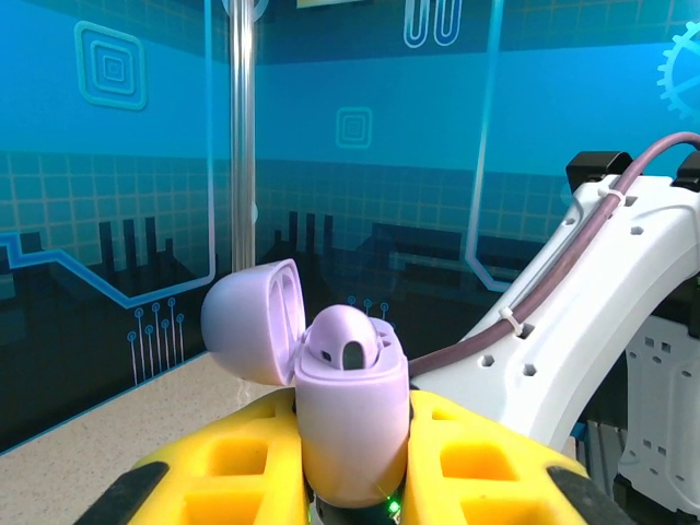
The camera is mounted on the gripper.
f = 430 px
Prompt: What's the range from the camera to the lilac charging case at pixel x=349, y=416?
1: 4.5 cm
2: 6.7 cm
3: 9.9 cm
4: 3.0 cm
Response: 2

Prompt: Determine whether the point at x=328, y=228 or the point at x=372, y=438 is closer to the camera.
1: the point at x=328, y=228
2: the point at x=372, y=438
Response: 2

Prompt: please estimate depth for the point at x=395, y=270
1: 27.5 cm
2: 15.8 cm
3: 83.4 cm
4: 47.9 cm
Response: 3

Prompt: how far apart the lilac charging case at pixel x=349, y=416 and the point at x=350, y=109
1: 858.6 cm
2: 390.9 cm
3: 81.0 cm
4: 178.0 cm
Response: 3

